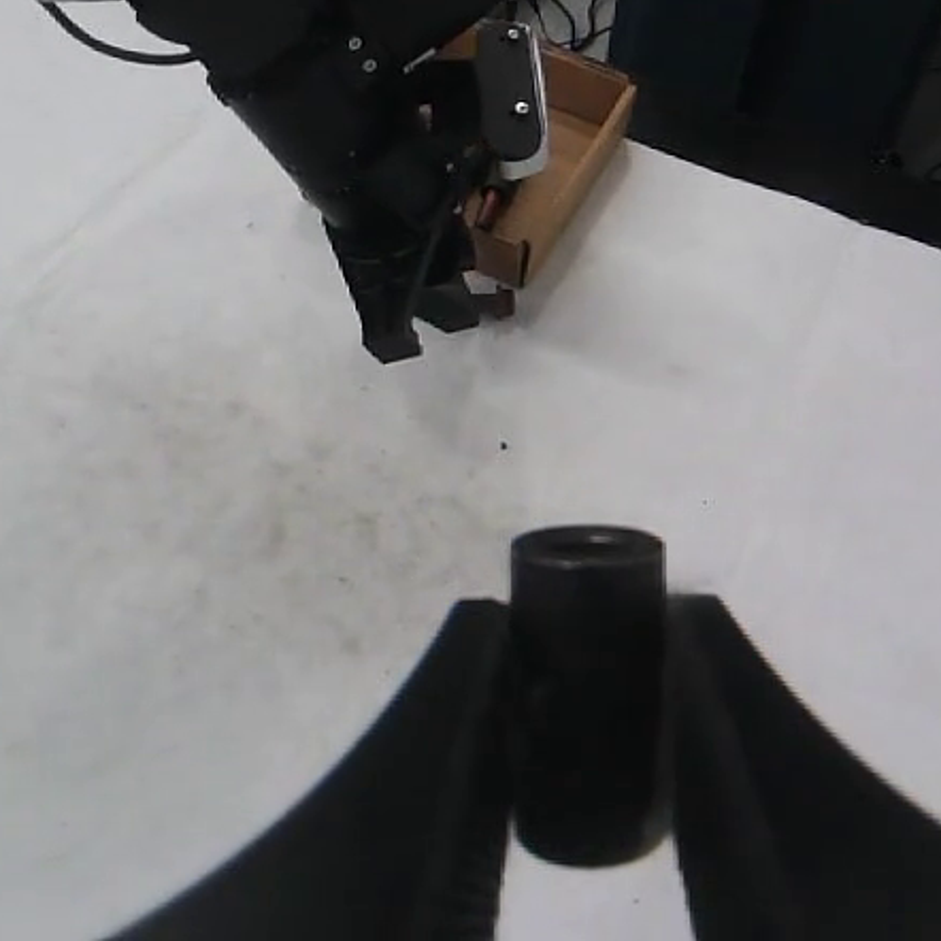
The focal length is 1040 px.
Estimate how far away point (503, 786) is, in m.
0.103
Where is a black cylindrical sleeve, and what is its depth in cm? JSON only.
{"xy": [584, 718], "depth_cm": 10.8}
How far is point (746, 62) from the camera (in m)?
1.290
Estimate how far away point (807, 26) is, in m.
1.255
